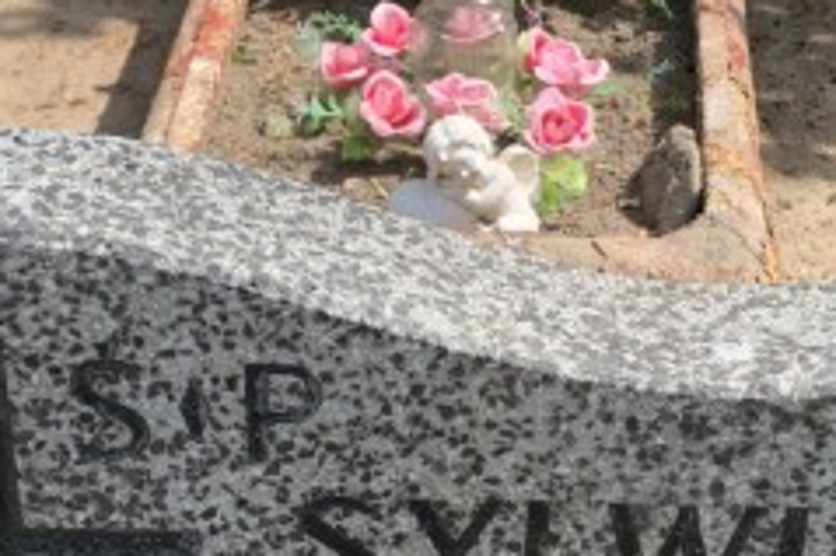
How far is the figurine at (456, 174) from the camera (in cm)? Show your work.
Edges: (389, 194), (539, 194)
True size: about 17.9 cm
Size in pixels = 539 - 389 = 150 px
Focal length: about 1680 px
Depth = focal length * true size / size in pixels = 1680 * 17.9 / 150 = 200.5 cm
